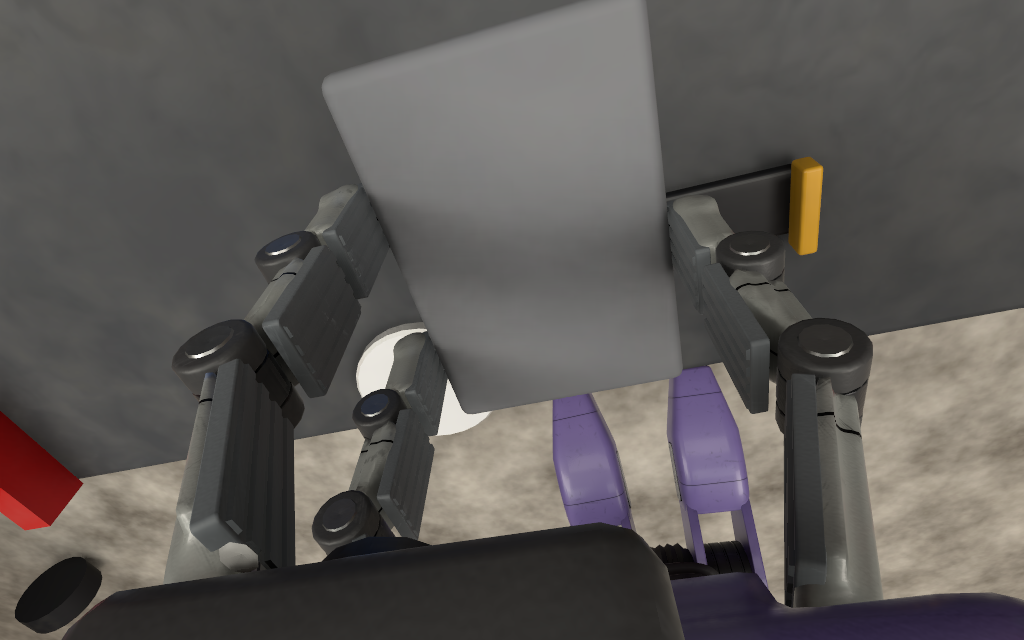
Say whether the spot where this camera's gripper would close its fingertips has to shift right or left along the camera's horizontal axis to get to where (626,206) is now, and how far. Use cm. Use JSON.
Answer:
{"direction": "right", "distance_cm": 2.4}

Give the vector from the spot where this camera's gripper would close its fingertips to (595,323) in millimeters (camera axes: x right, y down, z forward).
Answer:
(19, 9, 18)

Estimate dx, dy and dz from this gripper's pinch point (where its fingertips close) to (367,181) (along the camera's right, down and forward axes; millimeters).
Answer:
(-46, -29, -9)

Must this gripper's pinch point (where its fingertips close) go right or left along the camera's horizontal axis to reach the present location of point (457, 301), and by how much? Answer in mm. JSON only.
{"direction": "left", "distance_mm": 24}

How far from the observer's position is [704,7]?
24.6 centimetres

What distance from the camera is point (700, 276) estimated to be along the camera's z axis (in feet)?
0.444

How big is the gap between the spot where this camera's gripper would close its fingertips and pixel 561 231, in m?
0.018

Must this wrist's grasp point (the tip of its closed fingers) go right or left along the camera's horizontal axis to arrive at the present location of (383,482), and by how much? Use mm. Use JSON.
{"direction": "left", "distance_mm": 39}

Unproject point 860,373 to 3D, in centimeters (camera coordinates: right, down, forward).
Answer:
(5.9, 0.9, 9.2)

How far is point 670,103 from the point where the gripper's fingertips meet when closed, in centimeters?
17.0

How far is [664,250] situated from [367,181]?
0.279 ft

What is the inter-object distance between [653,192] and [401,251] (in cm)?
7.2

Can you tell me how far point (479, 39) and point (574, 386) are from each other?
112 mm

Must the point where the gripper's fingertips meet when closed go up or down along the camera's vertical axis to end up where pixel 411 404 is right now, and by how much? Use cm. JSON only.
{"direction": "down", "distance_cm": 3.3}

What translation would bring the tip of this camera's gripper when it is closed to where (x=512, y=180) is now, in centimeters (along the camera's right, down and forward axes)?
(-0.7, -2.9, -1.0)

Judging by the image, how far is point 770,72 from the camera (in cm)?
26.2

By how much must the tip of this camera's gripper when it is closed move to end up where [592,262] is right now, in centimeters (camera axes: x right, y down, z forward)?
(1.6, -0.9, 0.5)

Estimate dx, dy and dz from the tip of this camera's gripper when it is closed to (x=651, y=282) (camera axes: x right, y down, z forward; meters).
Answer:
(0.035, -0.003, 0.009)

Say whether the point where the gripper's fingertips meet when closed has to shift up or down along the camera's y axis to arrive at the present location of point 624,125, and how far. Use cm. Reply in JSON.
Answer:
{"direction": "up", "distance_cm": 4.0}

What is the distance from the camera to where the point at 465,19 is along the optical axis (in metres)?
0.250
